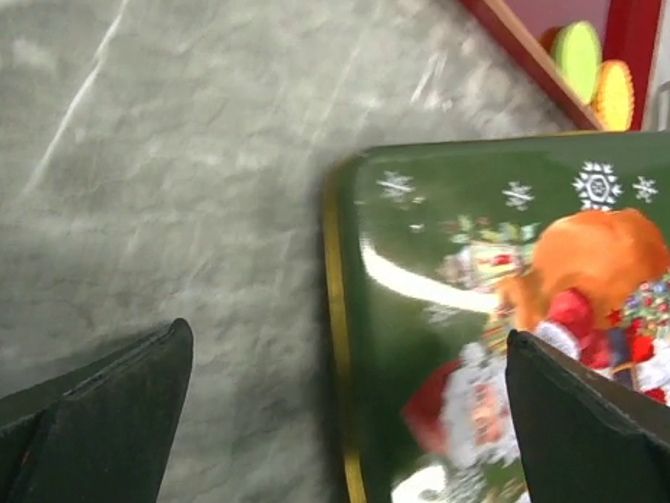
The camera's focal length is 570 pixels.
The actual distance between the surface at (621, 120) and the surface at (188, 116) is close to 27.8 cm.
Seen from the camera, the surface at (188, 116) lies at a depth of 15.7 cm.
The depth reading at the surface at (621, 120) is 33.2 cm.
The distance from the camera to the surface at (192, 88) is 15.8 cm.
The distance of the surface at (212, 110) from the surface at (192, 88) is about 0.8 cm.
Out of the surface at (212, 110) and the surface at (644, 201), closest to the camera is the surface at (212, 110).
